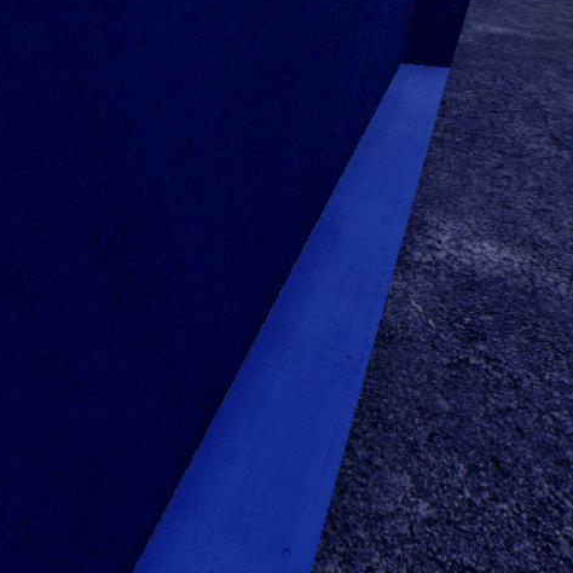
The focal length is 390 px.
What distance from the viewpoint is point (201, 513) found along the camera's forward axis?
1309 mm

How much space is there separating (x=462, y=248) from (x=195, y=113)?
1920 mm

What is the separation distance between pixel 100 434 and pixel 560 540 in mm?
1476

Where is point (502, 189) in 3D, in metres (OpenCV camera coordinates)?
(1.45, -0.67, 2.71)

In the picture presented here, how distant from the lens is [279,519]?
1.31 m

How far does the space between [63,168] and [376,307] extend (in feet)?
5.27

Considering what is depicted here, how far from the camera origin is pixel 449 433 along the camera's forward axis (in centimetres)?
157

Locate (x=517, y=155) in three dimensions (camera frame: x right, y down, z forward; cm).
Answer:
(174, -100, 301)

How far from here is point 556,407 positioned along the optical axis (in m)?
1.65

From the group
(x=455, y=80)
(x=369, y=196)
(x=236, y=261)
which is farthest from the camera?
(x=455, y=80)

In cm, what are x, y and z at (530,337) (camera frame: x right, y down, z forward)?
(112, 23, 188)

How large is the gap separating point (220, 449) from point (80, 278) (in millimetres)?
1033

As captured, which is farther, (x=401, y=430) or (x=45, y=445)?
(x=401, y=430)

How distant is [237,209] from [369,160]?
199 cm

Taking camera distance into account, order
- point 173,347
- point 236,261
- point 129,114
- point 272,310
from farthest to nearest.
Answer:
1. point 272,310
2. point 236,261
3. point 173,347
4. point 129,114

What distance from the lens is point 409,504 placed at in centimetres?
140

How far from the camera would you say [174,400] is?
112 centimetres

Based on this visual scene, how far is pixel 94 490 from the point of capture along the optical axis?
2.81 ft

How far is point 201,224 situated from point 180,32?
0.42 m

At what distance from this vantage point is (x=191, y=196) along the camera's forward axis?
0.89 meters

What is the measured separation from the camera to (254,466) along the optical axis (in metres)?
1.42

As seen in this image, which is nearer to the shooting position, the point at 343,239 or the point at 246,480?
the point at 246,480

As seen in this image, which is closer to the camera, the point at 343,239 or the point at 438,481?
the point at 438,481
